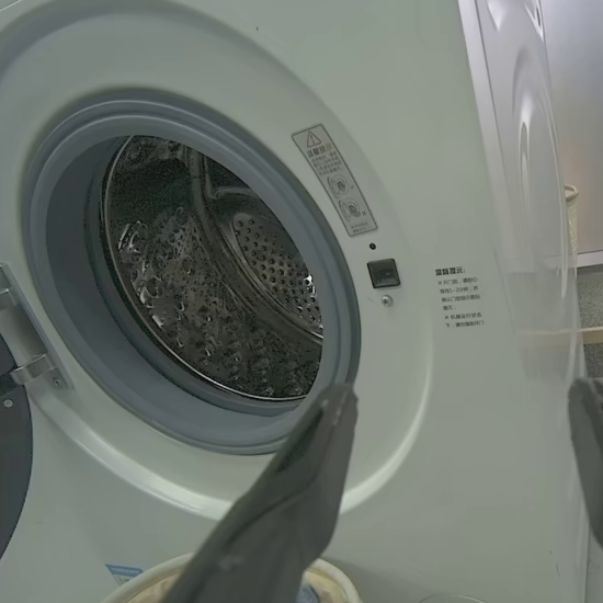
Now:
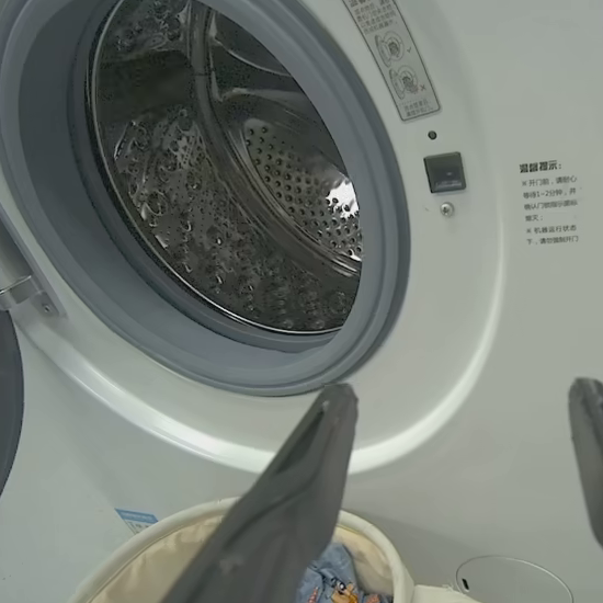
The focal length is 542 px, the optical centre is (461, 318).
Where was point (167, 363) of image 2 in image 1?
[159, 427]
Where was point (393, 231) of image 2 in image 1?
[346, 318]
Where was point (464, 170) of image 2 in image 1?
[398, 271]
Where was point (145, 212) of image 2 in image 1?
[144, 295]
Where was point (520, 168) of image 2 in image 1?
[436, 271]
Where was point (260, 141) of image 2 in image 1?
[247, 231]
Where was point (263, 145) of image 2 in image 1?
[250, 234]
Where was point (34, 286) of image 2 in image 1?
[48, 363]
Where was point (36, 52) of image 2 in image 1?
[64, 178]
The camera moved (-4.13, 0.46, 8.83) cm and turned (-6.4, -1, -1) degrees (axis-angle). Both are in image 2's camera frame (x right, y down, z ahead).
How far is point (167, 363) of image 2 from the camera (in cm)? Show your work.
In image 1: (159, 427)
Lens distortion: small
Corrected for the turn = (159, 427) rotated by (6.4, 1, 1) degrees = (174, 359)
Shift in x = 174 - 167 = 7 px, too small to triangulate
Estimated depth ≈ 47.5 cm
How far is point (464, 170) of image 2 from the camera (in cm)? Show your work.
In image 1: (398, 271)
Lens distortion: small
Corrected for the turn = (398, 271) rotated by (6.4, 1, 1) degrees = (408, 208)
Shift in x = 408 - 464 = -56 px
Pixels from centre = 408 - 461 = -53 px
Depth = (focal length * move right - pixels from centre * move ahead) / shift = (542 * (-4.13) - (-53) * 8.83) / (-56) = (-2238.46 - (-467.99)) / (-56) = -1770.47 / (-56) = 31.6 cm
